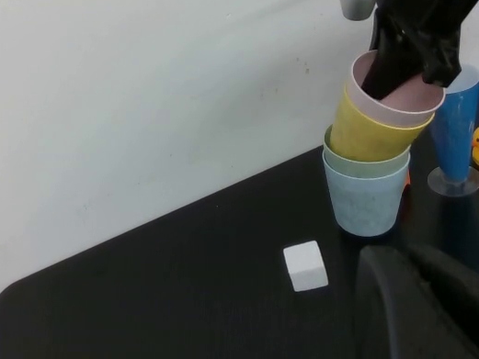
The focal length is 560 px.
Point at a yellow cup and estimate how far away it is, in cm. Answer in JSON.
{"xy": [361, 139], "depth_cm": 47.9}
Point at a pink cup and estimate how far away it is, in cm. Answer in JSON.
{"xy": [412, 104], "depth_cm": 45.0}
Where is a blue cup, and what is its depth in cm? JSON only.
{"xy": [453, 124], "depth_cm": 54.4}
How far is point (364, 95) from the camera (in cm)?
44.9
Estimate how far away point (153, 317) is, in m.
0.570
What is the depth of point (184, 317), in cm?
55.8
